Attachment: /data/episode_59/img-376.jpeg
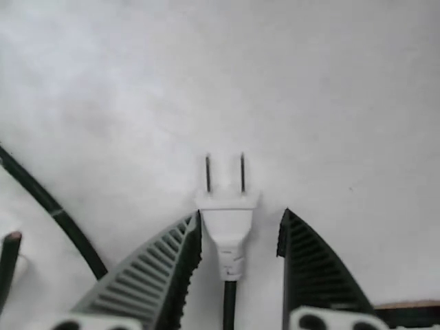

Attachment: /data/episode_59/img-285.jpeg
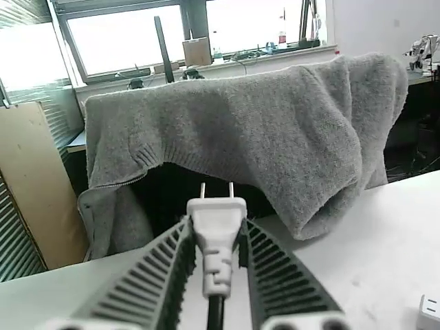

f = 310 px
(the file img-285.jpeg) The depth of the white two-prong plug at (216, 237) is 12.2 centimetres.
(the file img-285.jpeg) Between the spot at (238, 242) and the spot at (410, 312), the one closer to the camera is the spot at (238, 242).
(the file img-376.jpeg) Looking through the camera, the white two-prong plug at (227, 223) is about 12.8 centimetres away.
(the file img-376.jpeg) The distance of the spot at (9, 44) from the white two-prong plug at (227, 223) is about 10.7 centimetres.
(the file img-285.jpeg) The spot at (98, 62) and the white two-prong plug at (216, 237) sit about 248.1 centimetres from each other.
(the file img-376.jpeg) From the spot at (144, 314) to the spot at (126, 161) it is 6.4 centimetres.
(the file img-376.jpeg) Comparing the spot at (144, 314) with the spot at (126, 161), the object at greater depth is the spot at (126, 161).
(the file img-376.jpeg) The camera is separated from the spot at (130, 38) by 11.0 centimetres.
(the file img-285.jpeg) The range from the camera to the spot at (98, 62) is 229.4 centimetres.
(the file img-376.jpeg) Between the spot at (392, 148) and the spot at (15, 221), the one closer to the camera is the spot at (392, 148).
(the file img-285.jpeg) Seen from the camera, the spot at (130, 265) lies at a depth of 9.6 centimetres.
